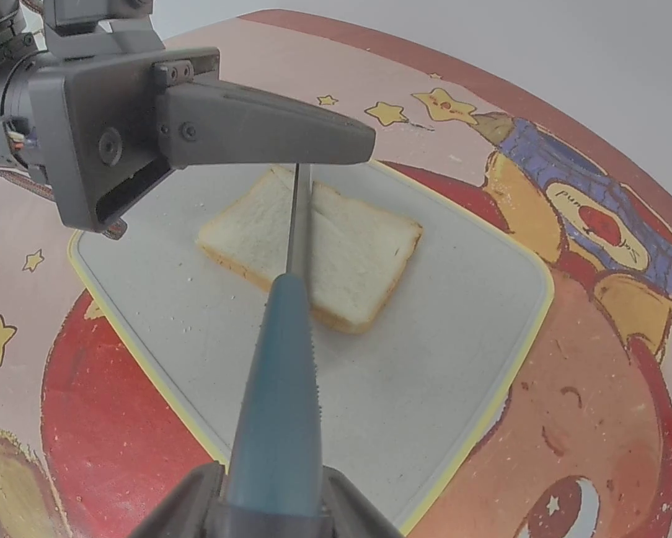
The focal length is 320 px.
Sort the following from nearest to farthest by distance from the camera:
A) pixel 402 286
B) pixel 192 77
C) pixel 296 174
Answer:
pixel 192 77 → pixel 402 286 → pixel 296 174

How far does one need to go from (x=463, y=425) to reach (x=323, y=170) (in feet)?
0.578

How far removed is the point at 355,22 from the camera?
1.558 feet

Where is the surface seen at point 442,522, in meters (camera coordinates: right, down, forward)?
(0.048, 0.099, 0.107)

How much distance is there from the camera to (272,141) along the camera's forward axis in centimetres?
10.5

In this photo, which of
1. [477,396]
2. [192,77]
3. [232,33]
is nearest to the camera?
[192,77]

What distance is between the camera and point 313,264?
6.51 inches

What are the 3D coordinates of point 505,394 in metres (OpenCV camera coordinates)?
(0.082, 0.057, 0.141)

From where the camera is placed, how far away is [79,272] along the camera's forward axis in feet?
0.534

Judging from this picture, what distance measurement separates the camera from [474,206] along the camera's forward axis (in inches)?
8.52

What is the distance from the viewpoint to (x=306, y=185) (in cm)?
20.2

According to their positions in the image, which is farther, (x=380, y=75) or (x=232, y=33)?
(x=232, y=33)

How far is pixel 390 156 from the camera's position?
0.798ft

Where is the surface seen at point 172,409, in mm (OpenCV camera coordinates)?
(-72, 63, 123)

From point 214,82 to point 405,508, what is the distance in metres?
0.181

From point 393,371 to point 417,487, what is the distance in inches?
1.99

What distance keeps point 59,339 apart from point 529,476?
0.823ft

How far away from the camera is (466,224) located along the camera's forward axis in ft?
0.659

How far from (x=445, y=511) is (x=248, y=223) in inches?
6.75

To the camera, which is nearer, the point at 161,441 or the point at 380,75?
the point at 161,441

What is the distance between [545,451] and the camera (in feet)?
0.413

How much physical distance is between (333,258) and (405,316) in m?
0.047

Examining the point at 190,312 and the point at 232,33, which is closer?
the point at 190,312
